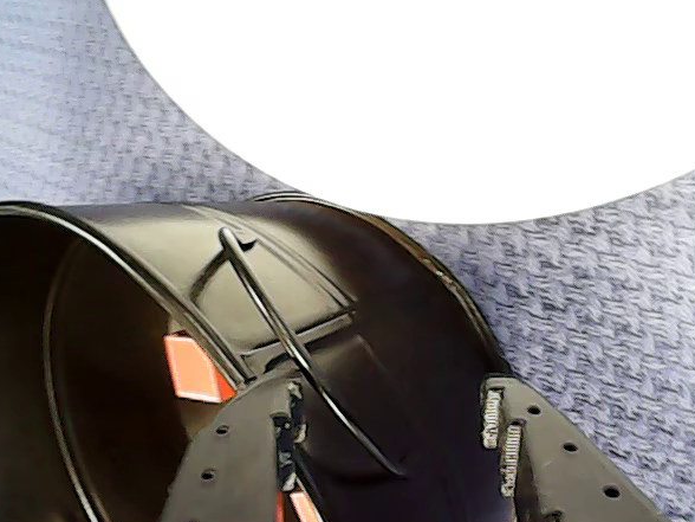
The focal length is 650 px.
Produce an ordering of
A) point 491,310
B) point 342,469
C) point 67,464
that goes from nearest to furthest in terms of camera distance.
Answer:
1. point 342,469
2. point 491,310
3. point 67,464

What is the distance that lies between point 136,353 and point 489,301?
0.167 meters

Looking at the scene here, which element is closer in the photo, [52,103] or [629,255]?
[629,255]

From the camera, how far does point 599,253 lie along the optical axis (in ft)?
0.520

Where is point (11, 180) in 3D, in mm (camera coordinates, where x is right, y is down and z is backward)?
(-211, -49, -344)

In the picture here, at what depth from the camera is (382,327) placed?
15.9 cm

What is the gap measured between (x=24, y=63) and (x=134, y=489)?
9.33 inches

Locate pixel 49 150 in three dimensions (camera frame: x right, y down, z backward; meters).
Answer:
(-0.161, -0.058, -0.305)

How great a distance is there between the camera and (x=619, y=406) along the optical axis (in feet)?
0.542

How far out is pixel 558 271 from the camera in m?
0.167

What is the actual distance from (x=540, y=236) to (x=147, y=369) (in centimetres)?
18.9

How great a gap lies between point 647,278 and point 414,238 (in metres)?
0.069

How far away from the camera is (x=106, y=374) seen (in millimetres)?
269

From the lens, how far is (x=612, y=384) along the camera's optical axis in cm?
16.5

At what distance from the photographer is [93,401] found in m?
0.266

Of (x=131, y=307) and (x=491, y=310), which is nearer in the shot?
(x=491, y=310)

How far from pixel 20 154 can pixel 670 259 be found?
0.336 metres

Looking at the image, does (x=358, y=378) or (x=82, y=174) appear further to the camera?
(x=82, y=174)

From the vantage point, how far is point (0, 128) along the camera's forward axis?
1.116ft

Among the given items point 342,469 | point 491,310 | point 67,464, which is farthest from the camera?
point 67,464

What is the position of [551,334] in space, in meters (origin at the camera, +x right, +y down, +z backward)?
(0.056, 0.020, -0.173)

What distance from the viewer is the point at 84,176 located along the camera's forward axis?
0.946 ft

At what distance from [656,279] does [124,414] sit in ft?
0.754
